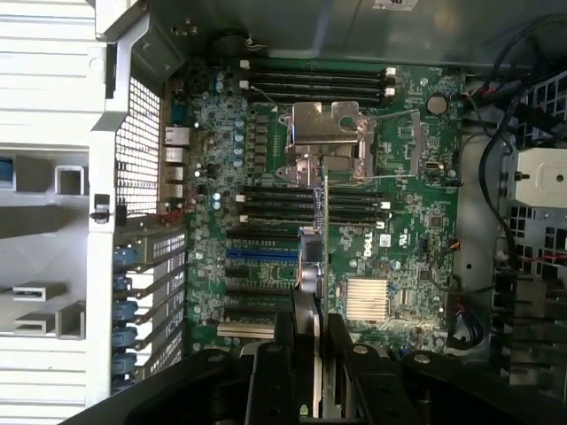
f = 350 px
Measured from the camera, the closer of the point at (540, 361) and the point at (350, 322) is the point at (540, 361).
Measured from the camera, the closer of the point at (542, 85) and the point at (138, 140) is the point at (138, 140).
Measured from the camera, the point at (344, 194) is 14 in away.
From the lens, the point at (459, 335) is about 15 in away.
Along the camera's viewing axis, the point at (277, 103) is 14 in out.
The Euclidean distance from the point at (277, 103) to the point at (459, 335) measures 13 in.
